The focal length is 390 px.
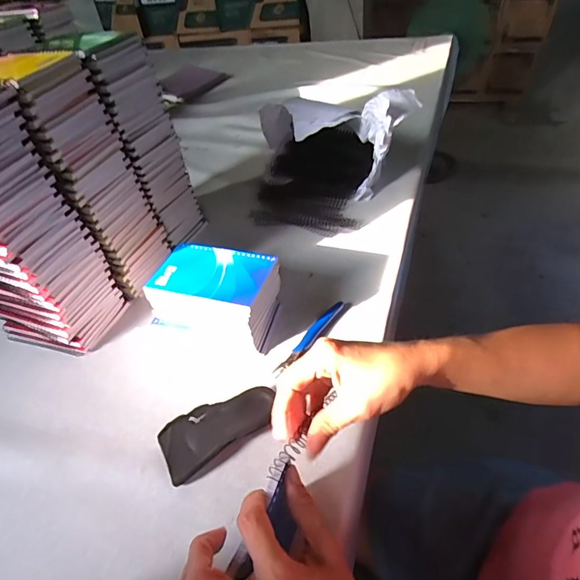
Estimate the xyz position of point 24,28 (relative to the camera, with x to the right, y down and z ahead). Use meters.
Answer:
(-0.479, -0.472, 0.701)

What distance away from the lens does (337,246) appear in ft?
1.885

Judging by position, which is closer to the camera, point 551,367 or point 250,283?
point 551,367

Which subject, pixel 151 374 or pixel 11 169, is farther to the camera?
pixel 151 374

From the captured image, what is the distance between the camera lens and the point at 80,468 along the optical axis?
38.6 cm

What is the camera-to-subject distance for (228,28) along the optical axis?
184.8 centimetres

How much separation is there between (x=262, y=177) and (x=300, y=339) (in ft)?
1.239

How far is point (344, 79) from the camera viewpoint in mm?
1019

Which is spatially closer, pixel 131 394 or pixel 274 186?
pixel 131 394

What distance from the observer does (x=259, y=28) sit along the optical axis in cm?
177.0

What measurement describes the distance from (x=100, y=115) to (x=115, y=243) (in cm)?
15.0

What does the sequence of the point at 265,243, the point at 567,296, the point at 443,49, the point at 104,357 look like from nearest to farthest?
the point at 104,357
the point at 265,243
the point at 443,49
the point at 567,296

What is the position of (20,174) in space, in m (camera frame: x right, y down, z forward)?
(-0.261, -0.112, 0.376)

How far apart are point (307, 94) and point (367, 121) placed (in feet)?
1.620

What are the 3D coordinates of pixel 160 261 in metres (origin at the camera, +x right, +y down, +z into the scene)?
(-0.187, -0.042, 0.561)

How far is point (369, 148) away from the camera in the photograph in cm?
65.2

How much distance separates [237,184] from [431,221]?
4.806 ft

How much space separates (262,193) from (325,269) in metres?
0.229

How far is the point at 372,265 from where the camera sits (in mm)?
542

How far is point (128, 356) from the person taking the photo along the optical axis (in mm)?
470

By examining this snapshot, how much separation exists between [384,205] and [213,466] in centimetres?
46.9

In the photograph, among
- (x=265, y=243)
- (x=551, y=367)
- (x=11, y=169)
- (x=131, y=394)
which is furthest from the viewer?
(x=265, y=243)

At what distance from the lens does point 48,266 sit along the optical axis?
42.4 centimetres
